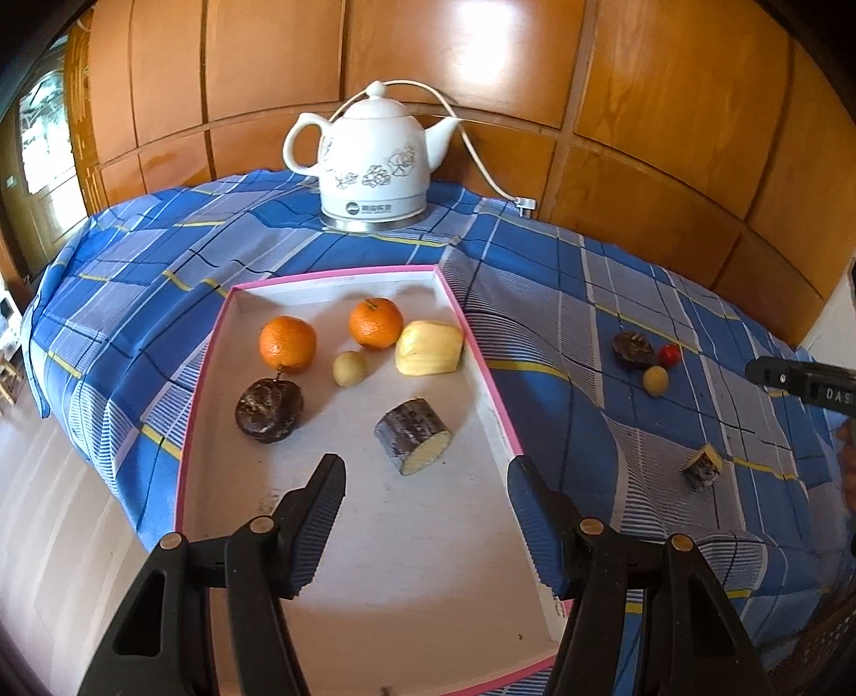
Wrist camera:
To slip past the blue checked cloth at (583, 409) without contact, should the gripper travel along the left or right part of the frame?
left
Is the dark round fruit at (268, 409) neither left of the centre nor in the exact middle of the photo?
no
